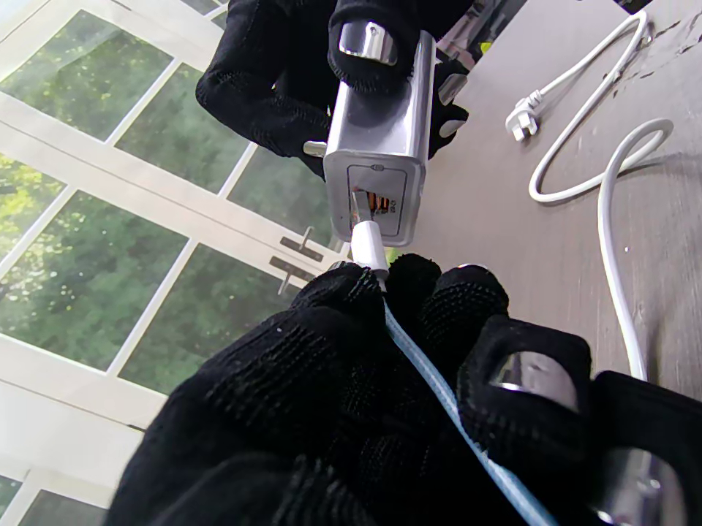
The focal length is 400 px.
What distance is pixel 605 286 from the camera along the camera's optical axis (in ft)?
0.749

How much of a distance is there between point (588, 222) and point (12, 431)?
59.7 cm

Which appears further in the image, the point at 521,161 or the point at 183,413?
the point at 521,161

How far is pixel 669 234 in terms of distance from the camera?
0.206 metres

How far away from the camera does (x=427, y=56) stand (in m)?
0.118

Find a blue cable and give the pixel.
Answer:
(456,416)

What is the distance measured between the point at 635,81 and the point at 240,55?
0.293 metres

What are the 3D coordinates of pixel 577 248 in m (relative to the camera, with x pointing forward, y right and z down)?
(0.265, 0.155, -0.010)

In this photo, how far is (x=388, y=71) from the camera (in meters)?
0.108

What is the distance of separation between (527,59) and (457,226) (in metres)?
0.236

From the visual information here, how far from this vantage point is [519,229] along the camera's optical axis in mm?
342

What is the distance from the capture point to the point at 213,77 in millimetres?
154

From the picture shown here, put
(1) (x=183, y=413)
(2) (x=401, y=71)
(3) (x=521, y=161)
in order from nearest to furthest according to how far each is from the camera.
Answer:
(1) (x=183, y=413) → (2) (x=401, y=71) → (3) (x=521, y=161)

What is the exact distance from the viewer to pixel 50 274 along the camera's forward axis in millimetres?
499

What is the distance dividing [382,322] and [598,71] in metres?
0.368

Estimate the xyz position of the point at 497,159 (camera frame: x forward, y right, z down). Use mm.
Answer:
(444, 164, -115)

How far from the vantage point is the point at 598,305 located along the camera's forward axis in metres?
0.227

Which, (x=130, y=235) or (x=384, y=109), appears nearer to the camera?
(x=384, y=109)
